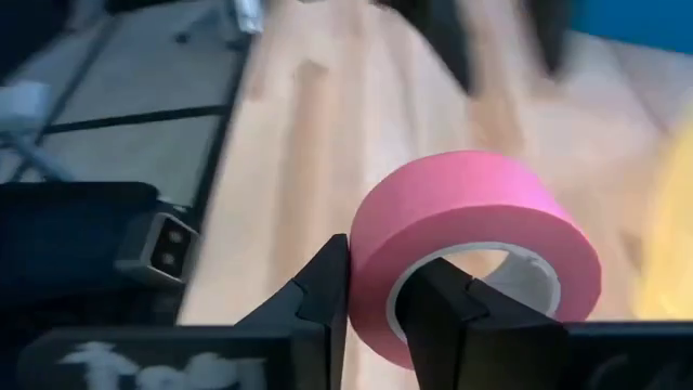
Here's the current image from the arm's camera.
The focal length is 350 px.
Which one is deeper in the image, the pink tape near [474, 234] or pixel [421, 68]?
pixel [421, 68]
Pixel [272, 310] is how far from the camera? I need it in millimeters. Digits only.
63
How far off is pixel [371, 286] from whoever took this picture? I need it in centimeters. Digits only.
8.7
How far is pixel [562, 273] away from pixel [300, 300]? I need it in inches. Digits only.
2.5
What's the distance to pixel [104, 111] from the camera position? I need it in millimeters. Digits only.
1974
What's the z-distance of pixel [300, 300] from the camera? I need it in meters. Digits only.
0.066
